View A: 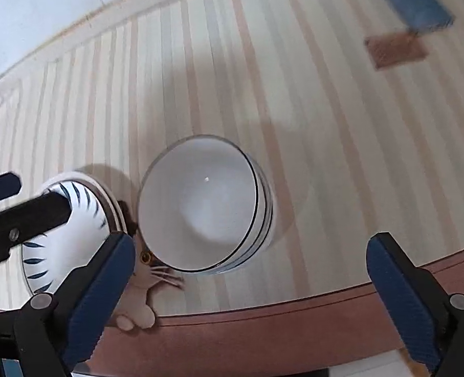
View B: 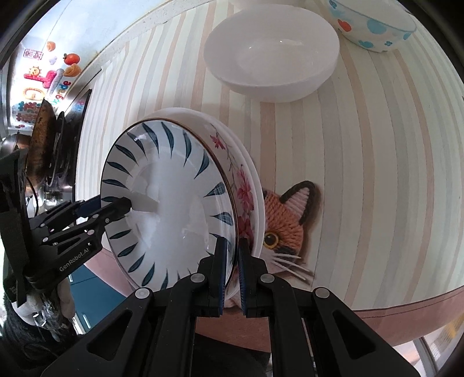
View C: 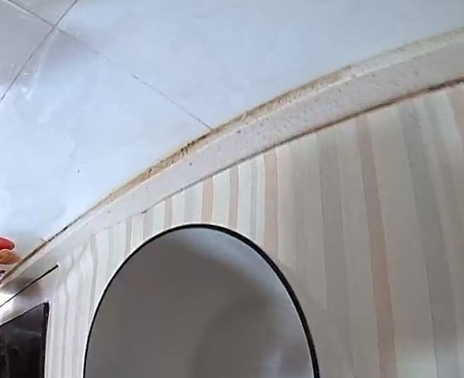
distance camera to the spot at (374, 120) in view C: 33cm
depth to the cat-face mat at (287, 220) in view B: 15cm
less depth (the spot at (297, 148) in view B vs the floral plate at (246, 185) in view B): the floral plate at (246, 185) in view B
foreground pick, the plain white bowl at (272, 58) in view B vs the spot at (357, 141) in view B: the spot at (357, 141) in view B
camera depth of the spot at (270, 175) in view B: 15cm
